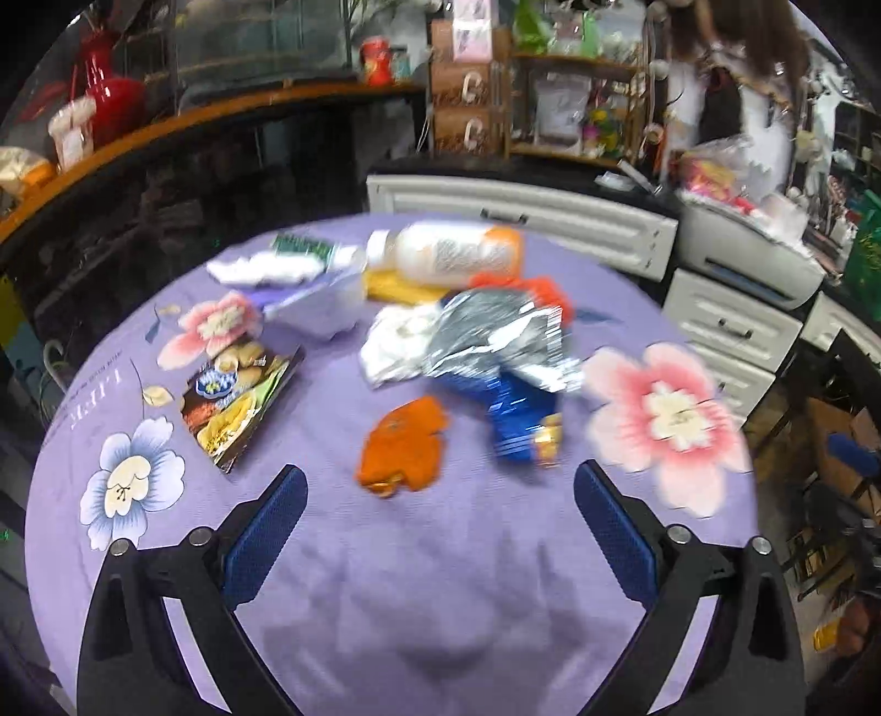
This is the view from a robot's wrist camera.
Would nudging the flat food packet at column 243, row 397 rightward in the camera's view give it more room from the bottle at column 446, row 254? No
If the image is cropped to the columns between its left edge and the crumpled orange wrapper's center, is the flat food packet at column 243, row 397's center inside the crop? Yes
